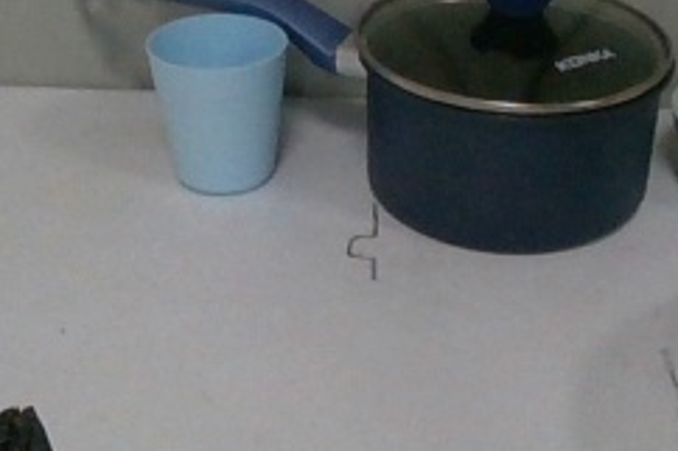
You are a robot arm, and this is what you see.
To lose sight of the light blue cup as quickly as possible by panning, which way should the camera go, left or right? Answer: Right.
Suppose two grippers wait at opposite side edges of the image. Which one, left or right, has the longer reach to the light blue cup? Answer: Right.
